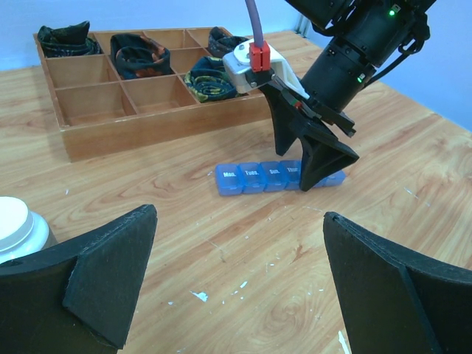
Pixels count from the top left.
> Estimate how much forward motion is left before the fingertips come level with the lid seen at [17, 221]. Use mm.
17 mm.
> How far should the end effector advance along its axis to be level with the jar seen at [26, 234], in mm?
13 mm.
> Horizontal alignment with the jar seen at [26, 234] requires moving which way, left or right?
Left.
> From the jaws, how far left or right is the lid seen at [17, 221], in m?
0.15 m to the left.
